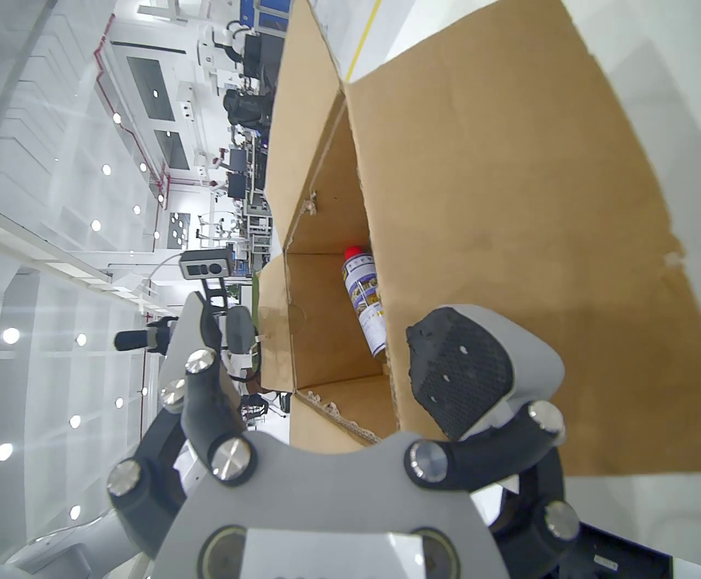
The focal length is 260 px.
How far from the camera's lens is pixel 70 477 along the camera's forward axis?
3.676 meters

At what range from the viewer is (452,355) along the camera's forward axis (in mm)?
88

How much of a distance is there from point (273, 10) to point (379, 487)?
13.706ft

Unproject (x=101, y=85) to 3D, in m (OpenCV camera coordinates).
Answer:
(-4.143, -3.571, 4.276)

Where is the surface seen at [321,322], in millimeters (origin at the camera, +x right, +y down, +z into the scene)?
(-26, 65, 453)

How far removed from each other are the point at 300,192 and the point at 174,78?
6.632 m

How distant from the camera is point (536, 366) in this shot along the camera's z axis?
72 mm

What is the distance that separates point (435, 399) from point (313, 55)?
267mm

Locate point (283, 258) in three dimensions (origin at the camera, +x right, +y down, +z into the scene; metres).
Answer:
(-0.094, -0.045, 0.464)

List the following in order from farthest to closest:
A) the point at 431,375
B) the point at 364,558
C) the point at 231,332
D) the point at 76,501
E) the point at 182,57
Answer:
the point at 182,57
the point at 76,501
the point at 231,332
the point at 431,375
the point at 364,558

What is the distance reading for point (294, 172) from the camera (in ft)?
0.980

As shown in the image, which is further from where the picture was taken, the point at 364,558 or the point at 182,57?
the point at 182,57

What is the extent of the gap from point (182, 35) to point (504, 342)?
646.5 centimetres

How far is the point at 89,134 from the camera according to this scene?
4200 mm

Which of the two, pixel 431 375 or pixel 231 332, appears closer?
pixel 431 375

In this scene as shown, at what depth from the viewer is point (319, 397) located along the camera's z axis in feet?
1.038

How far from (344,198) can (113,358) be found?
6582 mm

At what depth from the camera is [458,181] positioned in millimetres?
133

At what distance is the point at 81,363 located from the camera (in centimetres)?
427.9

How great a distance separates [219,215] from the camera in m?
5.911

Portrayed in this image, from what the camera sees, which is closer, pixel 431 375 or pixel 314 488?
pixel 314 488

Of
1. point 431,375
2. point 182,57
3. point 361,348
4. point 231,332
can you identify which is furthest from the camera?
point 182,57

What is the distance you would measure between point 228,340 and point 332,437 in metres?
0.177
